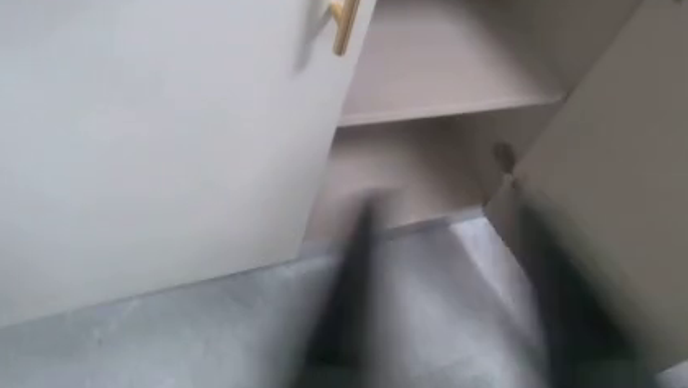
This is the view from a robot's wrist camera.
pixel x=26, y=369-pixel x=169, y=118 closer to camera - Pixel x=169, y=118
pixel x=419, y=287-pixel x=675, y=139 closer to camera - Pixel x=675, y=139
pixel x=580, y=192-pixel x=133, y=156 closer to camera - Pixel x=133, y=156
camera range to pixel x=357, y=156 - 98.2 cm
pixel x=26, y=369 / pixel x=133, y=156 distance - 45.6 cm
